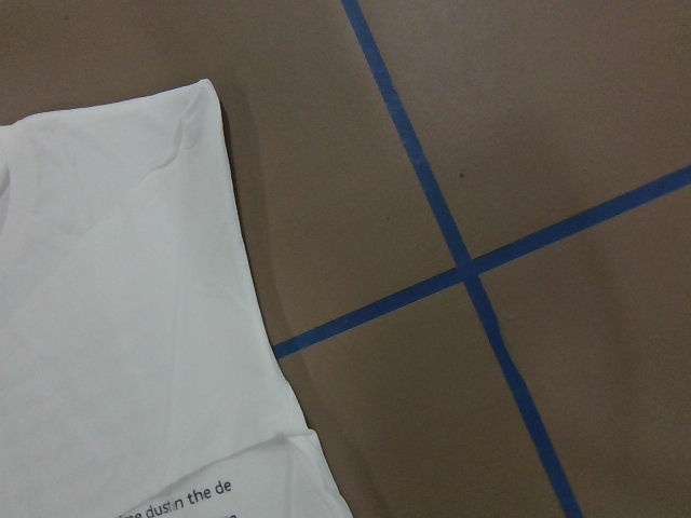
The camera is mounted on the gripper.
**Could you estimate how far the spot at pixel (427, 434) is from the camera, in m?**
Depth: 0.319 m.

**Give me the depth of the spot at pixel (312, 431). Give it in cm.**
About 33.2 cm from the camera.

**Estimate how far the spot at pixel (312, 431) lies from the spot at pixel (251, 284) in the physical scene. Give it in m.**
Straight line: 0.108 m.

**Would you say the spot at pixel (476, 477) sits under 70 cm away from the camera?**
Yes

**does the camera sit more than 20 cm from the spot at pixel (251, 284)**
Yes

